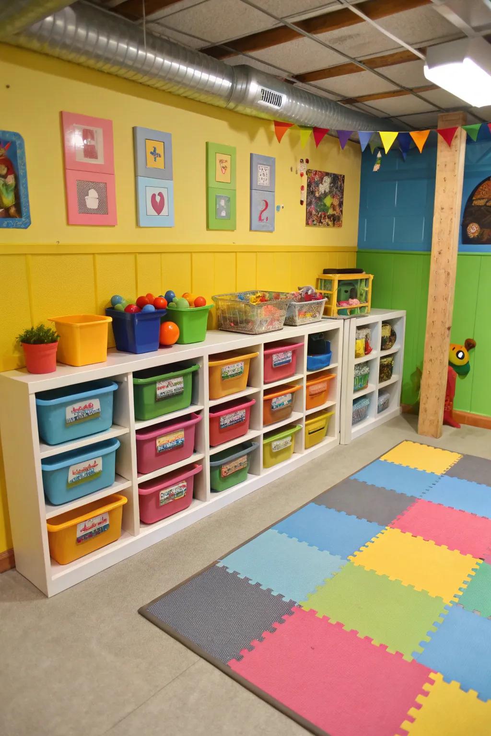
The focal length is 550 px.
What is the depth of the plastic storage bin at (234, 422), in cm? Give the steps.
Edges: (254, 400), (210, 446)
Actual size: about 37.9 cm
Size in pixels = sqrt((254 - 210)^2 + (446 - 400)^2) = 64 px
Distance from the camera = focal length * actual size / size in pixels = 550 * 37.9 / 64 = 325.7 cm
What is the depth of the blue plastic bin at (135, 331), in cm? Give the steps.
Edges: (105, 312), (165, 312)
Actual size: about 30.9 cm
Size in pixels = 165 - 105 = 60 px
Distance from the camera = focal length * actual size / size in pixels = 550 * 30.9 / 60 = 283.2 cm
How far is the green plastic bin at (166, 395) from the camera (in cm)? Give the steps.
Edges: (133, 392), (192, 392)
Actual size: about 30.6 cm
Size in pixels = 192 - 133 = 59 px
Distance from the camera = focal length * actual size / size in pixels = 550 * 30.6 / 59 = 285.3 cm
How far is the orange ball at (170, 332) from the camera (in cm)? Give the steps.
Edges: (169, 321), (169, 347)
Actual size: about 14.2 cm
Size in pixels = 347 - 321 = 26 px
Distance from the camera = focal length * actual size / size in pixels = 550 * 14.2 / 26 = 300.4 cm
